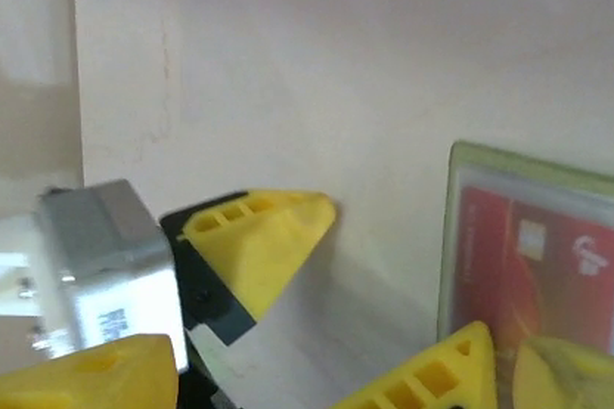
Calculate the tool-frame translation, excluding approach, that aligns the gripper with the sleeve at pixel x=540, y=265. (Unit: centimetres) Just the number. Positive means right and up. 5.7, -3.2
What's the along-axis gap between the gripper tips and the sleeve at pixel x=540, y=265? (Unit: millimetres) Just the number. 68
